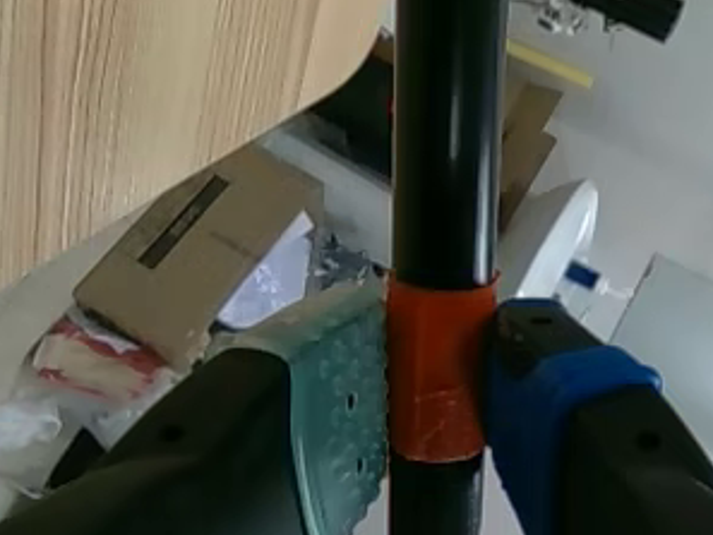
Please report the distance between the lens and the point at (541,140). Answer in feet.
7.9 feet
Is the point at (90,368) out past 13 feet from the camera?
No
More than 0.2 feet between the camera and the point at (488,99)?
Yes
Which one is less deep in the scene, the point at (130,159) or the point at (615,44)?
The point at (130,159)
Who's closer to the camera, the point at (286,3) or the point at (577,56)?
The point at (286,3)
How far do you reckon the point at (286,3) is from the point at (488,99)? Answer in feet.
1.0 feet
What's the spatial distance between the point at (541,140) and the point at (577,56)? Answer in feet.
0.9 feet
